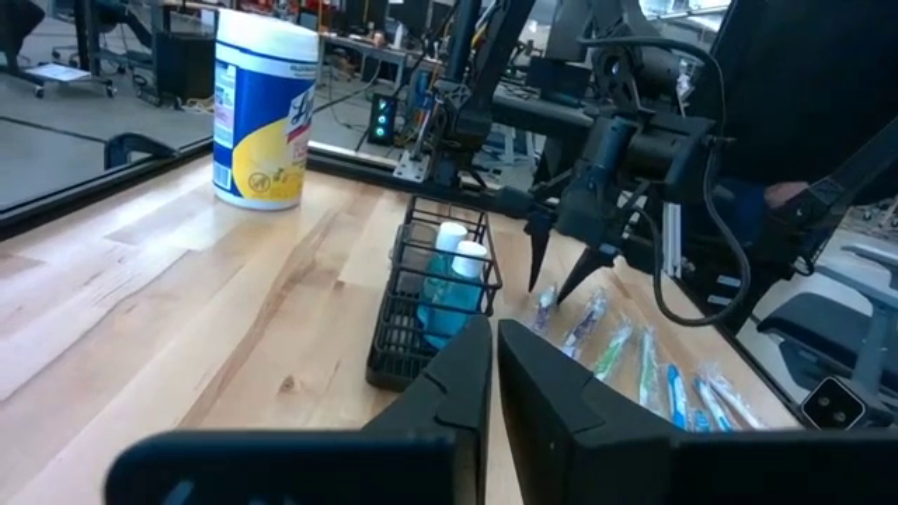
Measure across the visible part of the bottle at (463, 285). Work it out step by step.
Physical size ≈ 9.7 cm
Endpoints: (435, 346), (482, 245)
Size in pixels = √((482 - 435)² + (346 - 245)²) = 111 px
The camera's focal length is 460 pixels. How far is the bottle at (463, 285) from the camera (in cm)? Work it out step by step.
Distance = focal length · physical size / size in pixels = 460 · 9.7 / 111 = 40.2 cm
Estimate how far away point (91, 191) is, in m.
0.530
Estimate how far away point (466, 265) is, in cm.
38.5
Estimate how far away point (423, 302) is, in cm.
38.7
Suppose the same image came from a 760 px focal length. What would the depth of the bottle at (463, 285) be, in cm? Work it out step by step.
Distance = focal length · physical size / size in pixels = 760 · 9.7 / 111 = 66.4 cm
